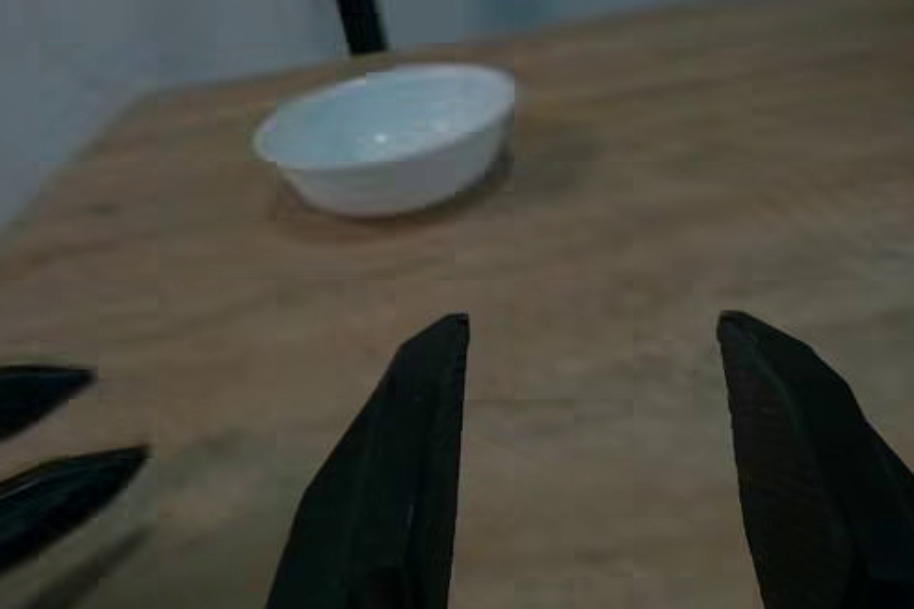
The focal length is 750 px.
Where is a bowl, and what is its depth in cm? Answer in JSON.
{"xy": [342, 140], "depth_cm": 46.1}
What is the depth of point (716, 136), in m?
0.440
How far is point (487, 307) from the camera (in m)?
0.312
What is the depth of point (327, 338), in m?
0.313
